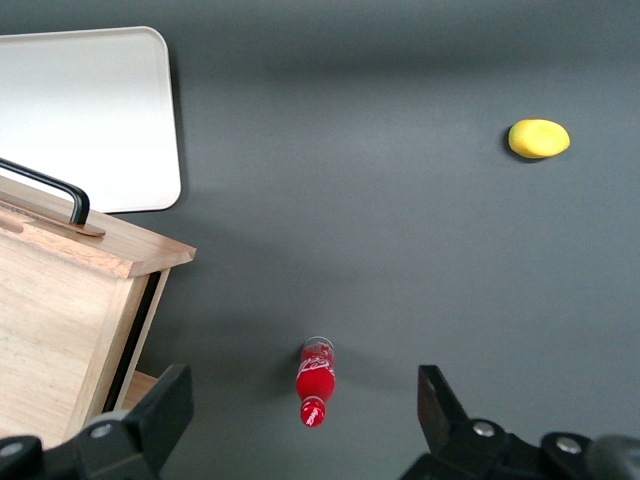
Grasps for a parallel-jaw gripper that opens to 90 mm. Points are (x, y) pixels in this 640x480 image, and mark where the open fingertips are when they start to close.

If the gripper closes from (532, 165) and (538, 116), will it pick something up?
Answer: Yes

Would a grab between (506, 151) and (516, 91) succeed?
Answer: No

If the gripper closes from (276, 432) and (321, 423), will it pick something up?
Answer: No

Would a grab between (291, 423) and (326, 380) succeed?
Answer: Yes

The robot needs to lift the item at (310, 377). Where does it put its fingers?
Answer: [[290, 409], [335, 399]]

